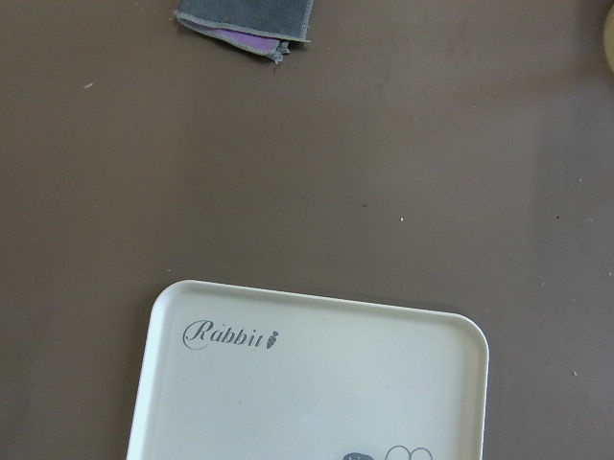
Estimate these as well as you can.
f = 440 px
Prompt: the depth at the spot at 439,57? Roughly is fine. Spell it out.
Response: Four hundred forty-eight millimetres

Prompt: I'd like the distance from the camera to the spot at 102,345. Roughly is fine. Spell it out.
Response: Four hundred eleven millimetres

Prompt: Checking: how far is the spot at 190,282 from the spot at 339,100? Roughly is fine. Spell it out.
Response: Two hundred twenty-eight millimetres

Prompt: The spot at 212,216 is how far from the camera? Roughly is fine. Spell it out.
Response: Four hundred twenty-eight millimetres

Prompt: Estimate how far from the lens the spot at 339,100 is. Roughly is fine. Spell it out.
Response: Four hundred forty-three millimetres

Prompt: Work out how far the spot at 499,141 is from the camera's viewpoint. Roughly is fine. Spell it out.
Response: Four hundred thirty-five millimetres

